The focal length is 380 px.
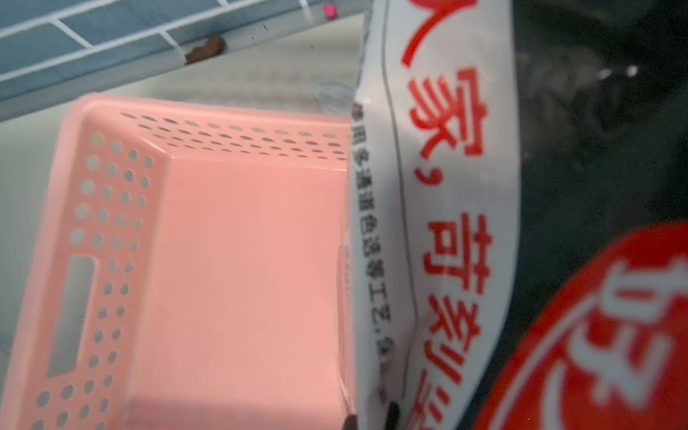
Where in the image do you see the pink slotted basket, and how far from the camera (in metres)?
(224, 274), 0.294 metres

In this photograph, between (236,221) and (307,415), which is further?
(236,221)

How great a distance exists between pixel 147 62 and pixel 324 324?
271mm

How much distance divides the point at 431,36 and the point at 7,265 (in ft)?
1.33

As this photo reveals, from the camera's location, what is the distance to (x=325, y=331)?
0.28m

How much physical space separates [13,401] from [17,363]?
0.74 inches

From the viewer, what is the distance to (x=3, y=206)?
0.34 metres

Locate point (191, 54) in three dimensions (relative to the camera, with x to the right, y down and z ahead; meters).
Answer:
(-0.136, -0.136, 0.347)

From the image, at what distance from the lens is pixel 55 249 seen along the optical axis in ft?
0.75

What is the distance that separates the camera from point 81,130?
0.24m

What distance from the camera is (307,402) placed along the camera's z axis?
0.886ft

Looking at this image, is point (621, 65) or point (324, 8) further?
point (324, 8)

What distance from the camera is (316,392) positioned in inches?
10.63

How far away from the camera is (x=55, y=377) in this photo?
0.779 feet

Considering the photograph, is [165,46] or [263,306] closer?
[263,306]

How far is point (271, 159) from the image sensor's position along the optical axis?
29.2 centimetres

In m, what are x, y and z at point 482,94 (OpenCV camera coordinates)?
(0.022, -0.018, 0.058)

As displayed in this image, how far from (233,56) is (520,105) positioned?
0.32 metres

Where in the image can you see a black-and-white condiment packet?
(445, 158)
